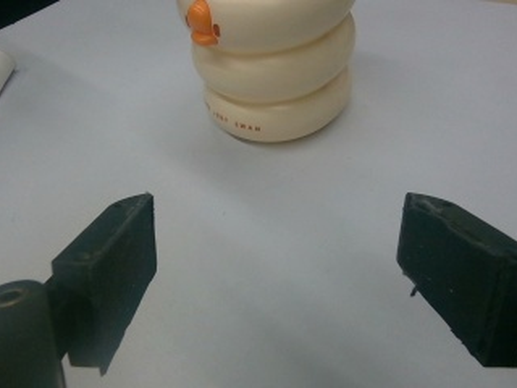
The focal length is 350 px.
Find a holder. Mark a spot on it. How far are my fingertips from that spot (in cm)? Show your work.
Where the fingertips would meet: pixel (272, 220), depth ~ 11.2 cm
Holder: pixel (275, 73), depth ~ 18.5 cm
Ahead = object depth - fingertip depth = 18.5 - 11.2 = 7.3 cm
Right of the fingertips ~ 0.7 cm
Down from the fingertips ~ -7.2 cm
Total distance = sqrt(ahead**2 + right**2 + down**2) = sqrt(7.3**2 + 0.7**2 + (-7.2)**2) = 10.3 cm
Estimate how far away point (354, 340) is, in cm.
15.0
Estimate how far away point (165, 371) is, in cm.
15.5
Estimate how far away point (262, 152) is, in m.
0.229
